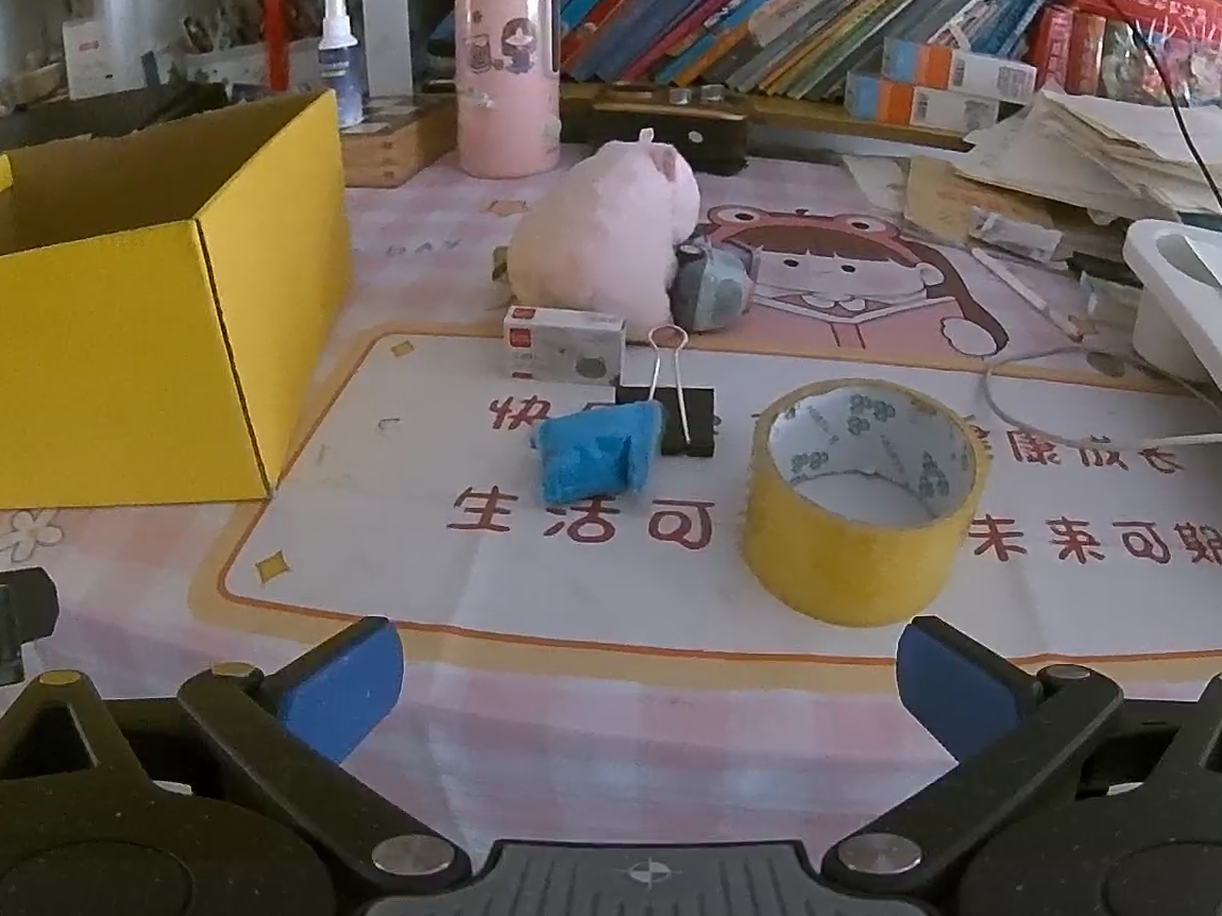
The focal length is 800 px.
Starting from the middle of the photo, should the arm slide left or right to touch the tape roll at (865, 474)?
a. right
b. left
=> a
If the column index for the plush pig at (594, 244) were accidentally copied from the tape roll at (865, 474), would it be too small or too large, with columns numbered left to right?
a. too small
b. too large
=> b
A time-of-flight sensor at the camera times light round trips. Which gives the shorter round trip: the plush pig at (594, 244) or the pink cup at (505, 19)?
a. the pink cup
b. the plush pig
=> b
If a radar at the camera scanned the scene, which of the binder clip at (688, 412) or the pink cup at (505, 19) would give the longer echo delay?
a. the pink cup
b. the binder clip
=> a
